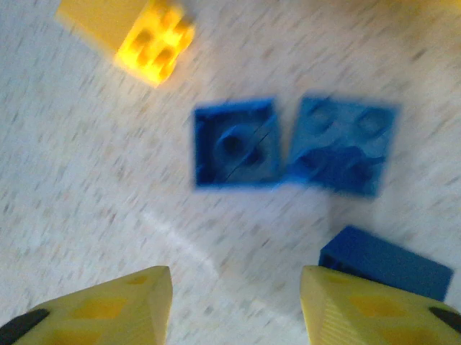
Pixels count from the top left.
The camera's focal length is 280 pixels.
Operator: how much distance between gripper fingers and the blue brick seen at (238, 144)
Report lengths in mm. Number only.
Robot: 47
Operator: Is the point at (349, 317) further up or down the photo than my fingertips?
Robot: down
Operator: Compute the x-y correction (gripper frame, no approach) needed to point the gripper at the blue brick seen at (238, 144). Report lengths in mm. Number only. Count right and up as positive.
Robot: [1, 37]
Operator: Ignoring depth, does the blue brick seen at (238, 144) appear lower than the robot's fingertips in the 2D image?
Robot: no
